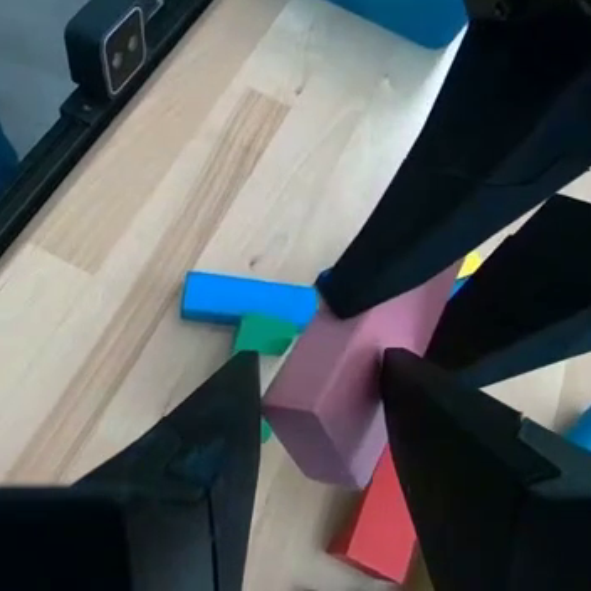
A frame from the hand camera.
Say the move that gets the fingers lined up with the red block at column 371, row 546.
right: 3.9 cm, down: 14.3 cm
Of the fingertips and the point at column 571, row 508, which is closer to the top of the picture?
the fingertips
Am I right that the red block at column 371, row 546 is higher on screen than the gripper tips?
no
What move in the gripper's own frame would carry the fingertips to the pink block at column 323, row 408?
right: 0.1 cm, down: 0.1 cm, back: 0.9 cm
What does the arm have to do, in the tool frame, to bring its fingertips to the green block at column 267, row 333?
left: 0.9 cm, down: 6.8 cm, forward: 16.5 cm
